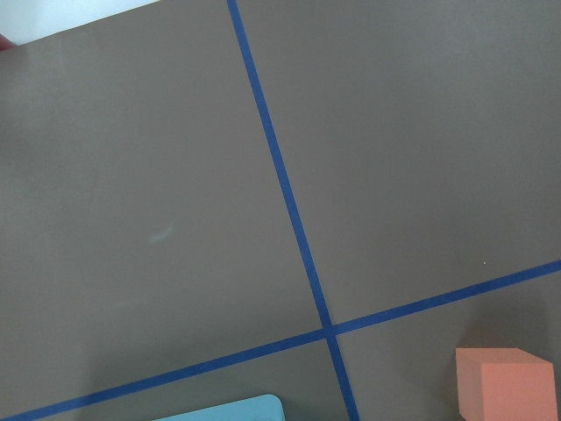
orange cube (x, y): <505, 384>
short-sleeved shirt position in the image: No short-sleeved shirt in view.
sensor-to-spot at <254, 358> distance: 0.409 m.
